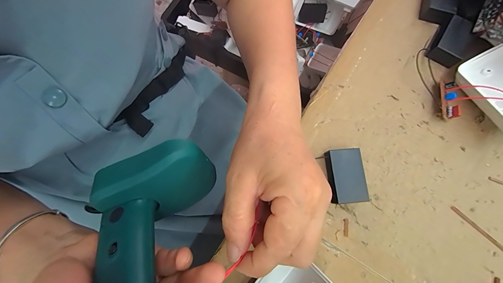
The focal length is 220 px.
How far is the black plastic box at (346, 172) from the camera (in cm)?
20.6
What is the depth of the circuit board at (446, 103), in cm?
22.5
